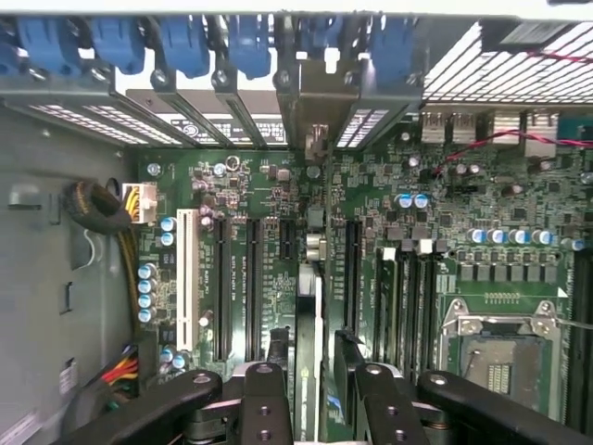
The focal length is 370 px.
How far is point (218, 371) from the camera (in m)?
0.232
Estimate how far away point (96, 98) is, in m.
0.124
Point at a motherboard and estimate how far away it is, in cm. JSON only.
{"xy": [444, 186], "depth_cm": 22.4}
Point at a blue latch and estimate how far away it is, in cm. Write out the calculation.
Location: (250, 42)
Opposite edges: (229, 47), (267, 46)
Apparent span = √((267 − 229)² + (47 − 46)²) = 38 px
Physical span ≈ 1.1 cm
Distance from the camera = focal length × physical span ÷ apparent span = 370 × 1.1 ÷ 38 = 10.7 cm
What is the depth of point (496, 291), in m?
0.227
